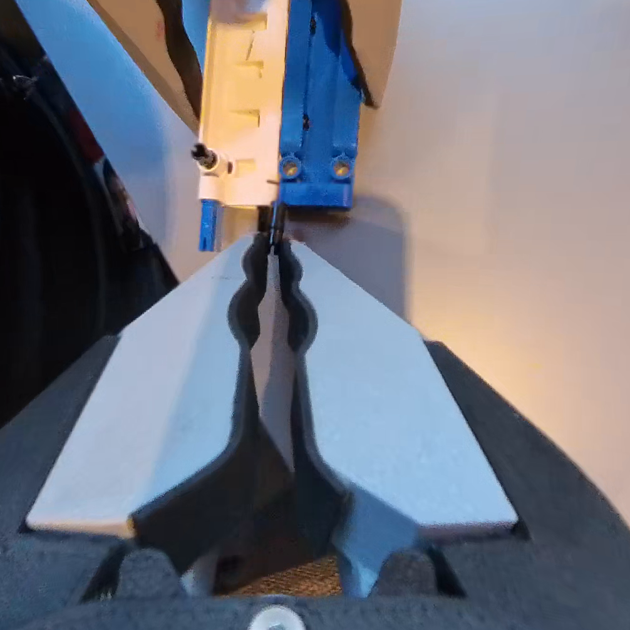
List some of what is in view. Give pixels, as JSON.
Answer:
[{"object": "small black pin", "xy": [275, 219]}]

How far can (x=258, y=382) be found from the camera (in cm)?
16.3

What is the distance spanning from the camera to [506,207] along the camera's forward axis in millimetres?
154

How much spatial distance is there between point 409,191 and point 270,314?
0.191ft

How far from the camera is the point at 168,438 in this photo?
0.246ft

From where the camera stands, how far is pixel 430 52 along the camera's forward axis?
0.519ft

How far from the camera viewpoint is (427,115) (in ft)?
0.518

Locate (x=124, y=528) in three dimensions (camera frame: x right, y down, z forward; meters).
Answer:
(-0.024, 0.027, 0.063)

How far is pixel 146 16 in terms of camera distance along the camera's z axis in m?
0.125

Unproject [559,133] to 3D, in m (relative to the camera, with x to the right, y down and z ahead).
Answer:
(0.071, -0.054, 0.152)

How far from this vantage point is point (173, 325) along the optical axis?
0.098 meters

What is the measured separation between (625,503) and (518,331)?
0.053 metres

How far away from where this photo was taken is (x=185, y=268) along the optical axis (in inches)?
6.64
